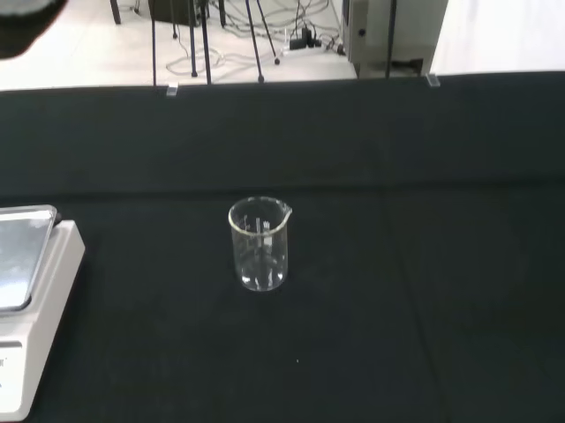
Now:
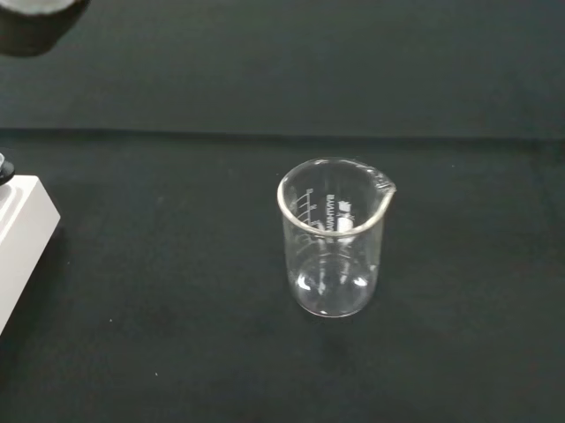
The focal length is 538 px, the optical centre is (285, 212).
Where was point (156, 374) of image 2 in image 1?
[162, 329]
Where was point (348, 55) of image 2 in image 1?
[265, 134]
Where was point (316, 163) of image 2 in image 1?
[248, 199]
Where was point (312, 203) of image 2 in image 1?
[247, 224]
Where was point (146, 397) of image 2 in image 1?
[157, 342]
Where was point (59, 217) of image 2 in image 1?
[85, 248]
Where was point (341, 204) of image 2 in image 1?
[264, 223]
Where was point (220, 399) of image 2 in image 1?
[201, 338]
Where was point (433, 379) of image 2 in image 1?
[321, 316]
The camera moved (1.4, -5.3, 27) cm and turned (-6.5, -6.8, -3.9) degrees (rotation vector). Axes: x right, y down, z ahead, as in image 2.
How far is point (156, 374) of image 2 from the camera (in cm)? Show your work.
Same point in image 1: (162, 329)
Lens distortion: small
With the camera's turn undone = (162, 329) rotated by (6.5, 6.8, 3.9) degrees = (224, 259)
Parallax in y = 259 - 374 = -115 px
Pixels from centre = 259 - 212 = 47 px
Depth = (focal length * move down - pixels from centre * move ahead) / parallax = (538 * (-5.3) - 47 * 27) / (-115) = (-2851.4 - 1269) / (-115) = -4120.4 / (-115) = 35.8 cm
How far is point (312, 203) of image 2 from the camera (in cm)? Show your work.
Same point in image 1: (247, 224)
Lens distortion: small
With the camera's turn undone = (247, 224) rotated by (6.5, 6.8, 3.9) degrees = (312, 162)
Parallax in y = 162 - 203 = -41 px
Pixels from centre = 162 - 212 = -50 px
Depth = (focal length * move down - pixels from centre * move ahead) / parallax = (538 * (-5.3) - (-50) * 27) / (-41) = (-2851.4 - (-1350)) / (-41) = -1501.4 / (-41) = 36.6 cm
